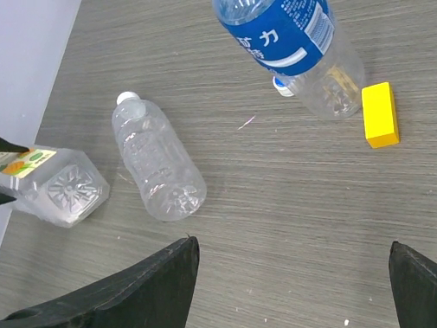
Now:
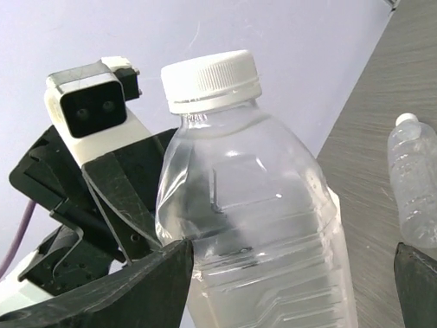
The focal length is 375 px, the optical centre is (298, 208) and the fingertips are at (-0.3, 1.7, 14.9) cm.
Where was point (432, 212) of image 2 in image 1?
[172, 183]
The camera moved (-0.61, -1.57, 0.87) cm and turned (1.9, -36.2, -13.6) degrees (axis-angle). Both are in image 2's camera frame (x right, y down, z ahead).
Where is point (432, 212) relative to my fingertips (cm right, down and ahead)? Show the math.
In image 1: (172, 183)
Lens distortion: small
Without the rotation = (172, 183) rotated by (-1.9, 36.2, 13.6) degrees = (423, 196)
Shift in y = 196 - 212 = -16 px
Pixels from centre = 196 - 208 = -12 px
Depth = (focal length × move down - pixels from centre × move ahead) / shift = (375 × (-1.57) - (-12) × 0.87) / (-16) = (-588.75 - (-10.44)) / (-16) = -578.31 / (-16) = 36.1 cm
Right of the camera = (x - centre x) × depth / focal length = (432 - 298) × 36.1 / 375 = 12.9 cm
Down from the camera = (y - centre y) × depth / focal length = (212 - 208) × 36.1 / 375 = 0.4 cm
Offset = (right, down, depth) - fingertips = (12.9, 0.4, 36.1) - (-0.3, 1.7, 14.9) = (13.2, -1.3, 21.2) cm
Is that point where the fingertips would close? no
